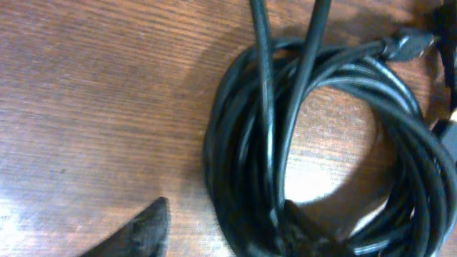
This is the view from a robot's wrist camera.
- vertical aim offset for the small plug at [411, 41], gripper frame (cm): up: 6.2
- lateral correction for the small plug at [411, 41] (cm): right: 8.5
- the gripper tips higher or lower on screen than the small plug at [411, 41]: lower
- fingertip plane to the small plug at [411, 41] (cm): 4.2
